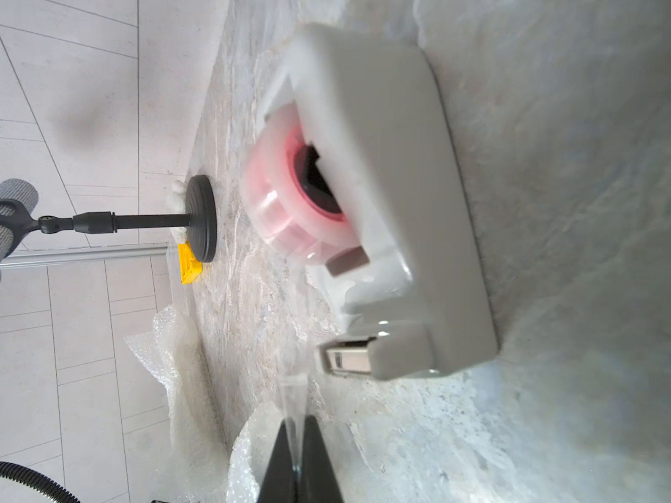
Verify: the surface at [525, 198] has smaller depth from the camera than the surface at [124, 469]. Yes
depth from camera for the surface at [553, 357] The range from the camera to the surface at [553, 357] is 0.092 m.
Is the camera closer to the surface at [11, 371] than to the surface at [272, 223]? No
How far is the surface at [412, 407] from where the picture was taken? The surface at [412, 407] lies at roughly 0.132 m from the camera.
